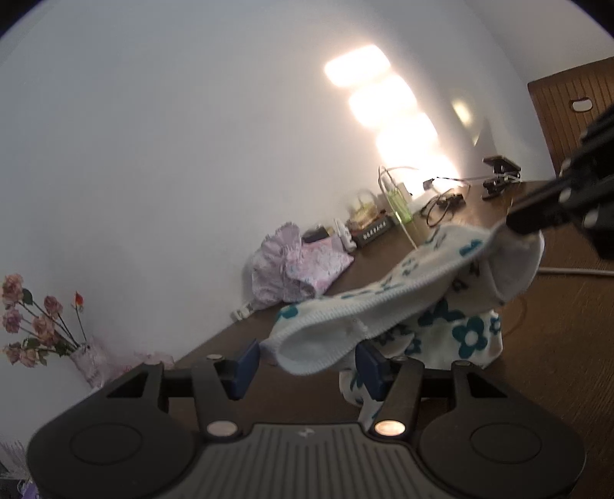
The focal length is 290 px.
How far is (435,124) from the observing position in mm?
751

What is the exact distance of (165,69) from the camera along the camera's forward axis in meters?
0.627

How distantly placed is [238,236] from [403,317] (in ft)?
2.294

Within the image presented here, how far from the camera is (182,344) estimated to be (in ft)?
2.795

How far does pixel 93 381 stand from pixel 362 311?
994 mm

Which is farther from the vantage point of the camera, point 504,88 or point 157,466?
point 504,88

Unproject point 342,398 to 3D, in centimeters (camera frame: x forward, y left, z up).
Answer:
(26.8, -3.6, -12.3)

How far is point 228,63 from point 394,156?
0.580 metres

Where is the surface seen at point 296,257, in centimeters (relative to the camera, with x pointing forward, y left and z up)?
(62.2, 2.3, 4.0)

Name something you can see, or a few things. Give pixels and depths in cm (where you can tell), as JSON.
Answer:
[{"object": "crumpled pink floral garment", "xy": [296, 269], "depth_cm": 59.8}, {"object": "dark wooden table", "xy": [557, 346]}]

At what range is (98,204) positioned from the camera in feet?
2.326

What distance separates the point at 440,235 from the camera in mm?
172

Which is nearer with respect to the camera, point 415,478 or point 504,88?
point 415,478

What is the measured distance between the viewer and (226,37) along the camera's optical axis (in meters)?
0.623

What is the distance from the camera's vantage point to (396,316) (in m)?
0.153

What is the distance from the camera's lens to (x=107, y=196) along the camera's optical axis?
708 millimetres

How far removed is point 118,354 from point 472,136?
4.751ft

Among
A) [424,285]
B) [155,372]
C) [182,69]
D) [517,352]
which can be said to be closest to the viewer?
[155,372]
